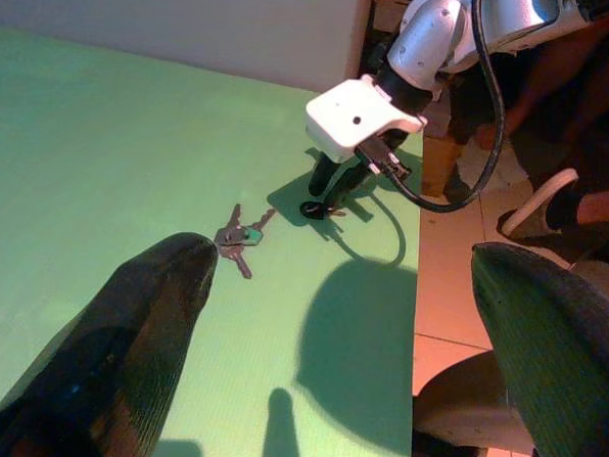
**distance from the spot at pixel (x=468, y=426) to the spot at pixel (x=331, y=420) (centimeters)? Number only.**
20.7

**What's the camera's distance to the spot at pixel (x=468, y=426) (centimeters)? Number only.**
40.4

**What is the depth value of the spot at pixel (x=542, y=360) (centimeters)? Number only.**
7.4

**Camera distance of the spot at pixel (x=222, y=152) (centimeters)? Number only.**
42.7

